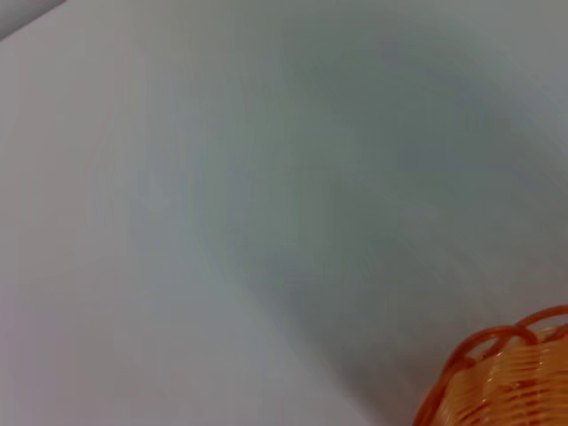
Compute the depth of point (526, 300) in camera coordinates.
=> roughly 26.9 cm
What is the true 3D distance from point (159, 217) to point (51, 259)?
=> roughly 5.5 cm
Let me know the depth of point (119, 386).
=> roughly 24.8 cm
How far is point (159, 217) from me, looking through this camera?
=> roughly 27.6 cm
What depth does the camera see point (51, 259) at?
=> roughly 26.6 cm
What distance separates point (219, 268) from the camera?
=> roughly 26.8 cm
Compute the norm of the vector from point (119, 386) to point (100, 211).
=> roughly 8.6 cm
